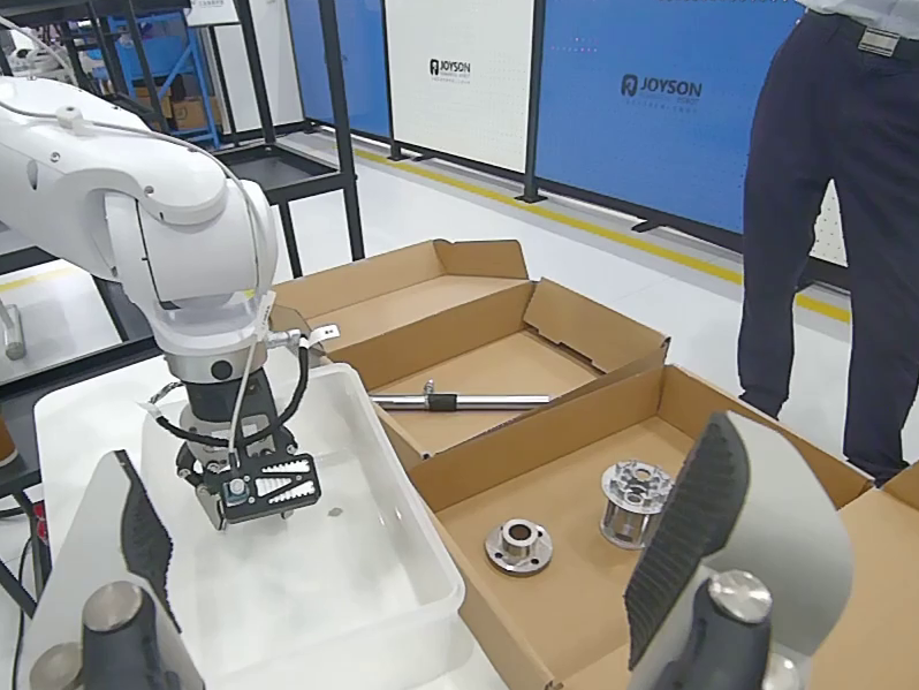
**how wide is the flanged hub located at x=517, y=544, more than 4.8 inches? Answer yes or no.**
No.

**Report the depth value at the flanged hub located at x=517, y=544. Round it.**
Approximately 18 inches.

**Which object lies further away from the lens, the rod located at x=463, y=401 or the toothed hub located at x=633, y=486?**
The more distant is the rod.

